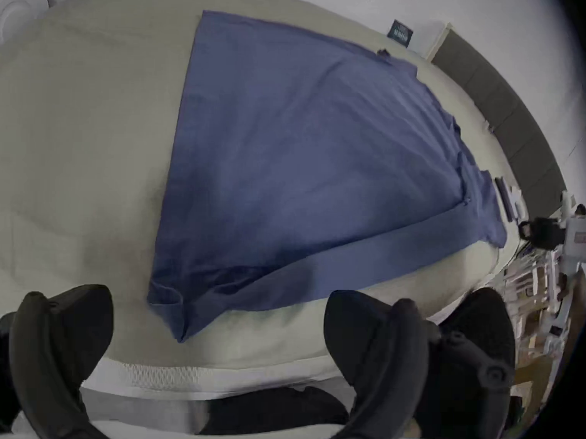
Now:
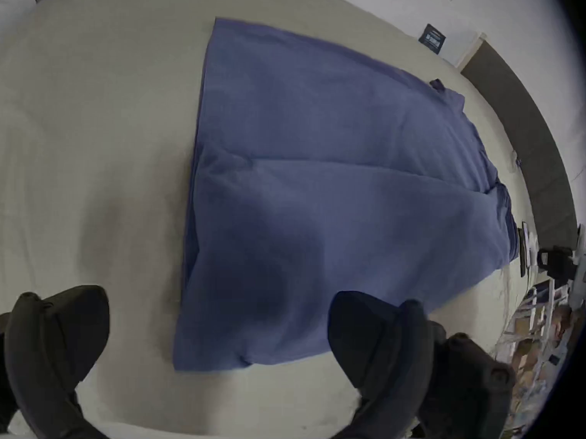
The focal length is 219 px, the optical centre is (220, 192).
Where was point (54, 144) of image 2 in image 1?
[101, 65]
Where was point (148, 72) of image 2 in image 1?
[163, 35]
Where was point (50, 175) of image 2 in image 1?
[98, 78]
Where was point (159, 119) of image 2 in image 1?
[172, 53]
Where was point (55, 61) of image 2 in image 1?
[91, 33]
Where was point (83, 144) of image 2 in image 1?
[123, 63]
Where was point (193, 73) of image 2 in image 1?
[192, 36]
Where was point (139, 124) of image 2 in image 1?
[160, 55]
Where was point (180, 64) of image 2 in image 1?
[184, 32]
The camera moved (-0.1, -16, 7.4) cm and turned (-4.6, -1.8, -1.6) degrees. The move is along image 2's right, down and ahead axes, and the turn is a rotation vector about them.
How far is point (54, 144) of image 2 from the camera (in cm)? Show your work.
Same point in image 1: (101, 65)
Lens distortion: too large to triangulate
Depth: about 16.5 cm
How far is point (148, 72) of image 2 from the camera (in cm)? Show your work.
Same point in image 1: (163, 35)
Lens distortion: too large to triangulate
Depth: about 20.7 cm
